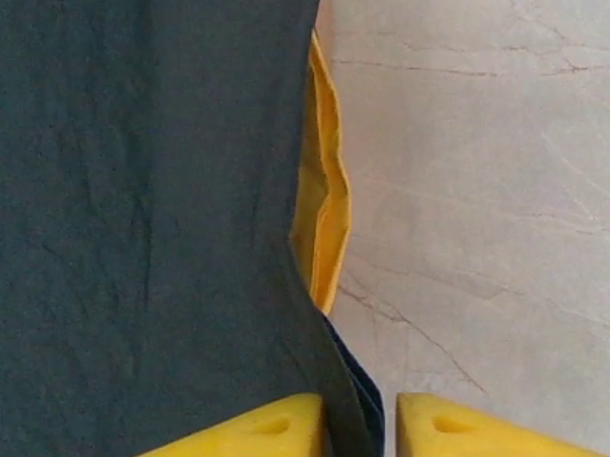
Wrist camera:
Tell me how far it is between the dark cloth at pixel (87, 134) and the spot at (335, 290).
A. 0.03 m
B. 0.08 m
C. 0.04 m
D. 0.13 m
B

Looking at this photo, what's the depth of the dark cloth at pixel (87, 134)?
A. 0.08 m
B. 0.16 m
B

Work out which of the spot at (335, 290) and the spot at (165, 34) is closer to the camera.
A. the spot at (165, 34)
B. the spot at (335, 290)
A

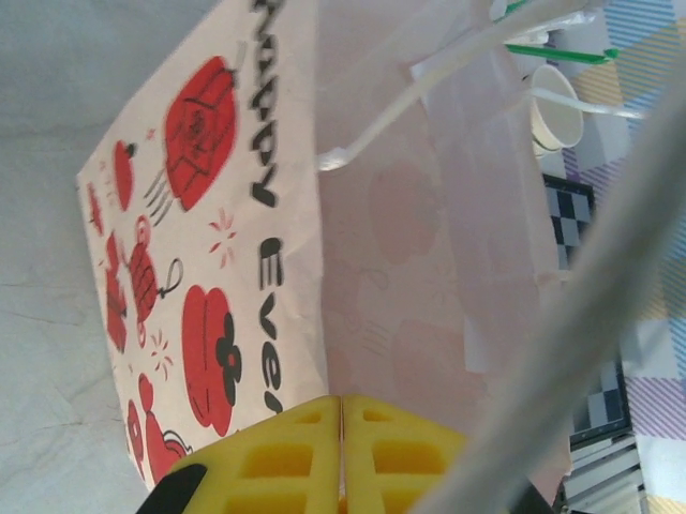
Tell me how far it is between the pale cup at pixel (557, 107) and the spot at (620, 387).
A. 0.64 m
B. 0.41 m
B

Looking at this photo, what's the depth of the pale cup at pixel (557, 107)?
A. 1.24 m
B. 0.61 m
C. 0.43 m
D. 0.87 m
C

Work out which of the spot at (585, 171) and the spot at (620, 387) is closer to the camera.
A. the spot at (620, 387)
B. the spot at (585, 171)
A

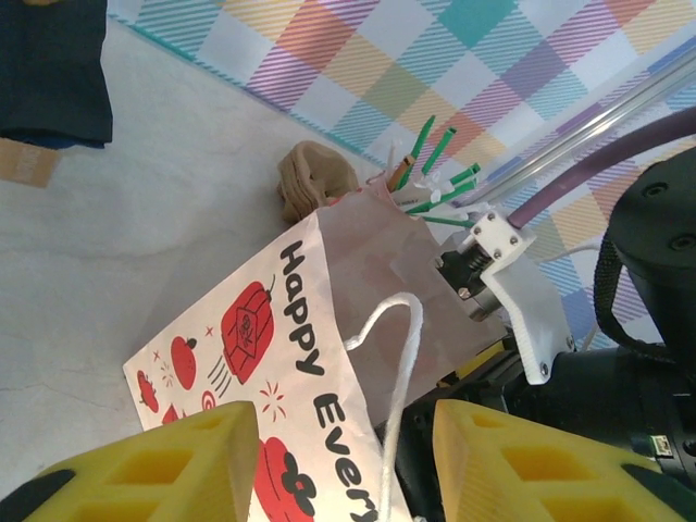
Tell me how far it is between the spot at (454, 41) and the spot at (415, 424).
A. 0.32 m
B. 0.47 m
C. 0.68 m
C

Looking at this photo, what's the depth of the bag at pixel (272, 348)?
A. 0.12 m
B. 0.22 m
B

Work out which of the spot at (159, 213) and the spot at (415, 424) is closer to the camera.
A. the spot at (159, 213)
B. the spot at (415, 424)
B

